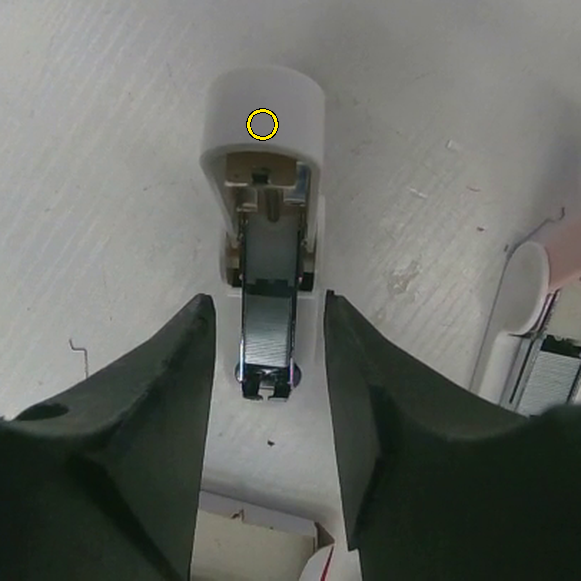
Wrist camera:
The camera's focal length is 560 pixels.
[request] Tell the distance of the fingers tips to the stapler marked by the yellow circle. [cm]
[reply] 6.8
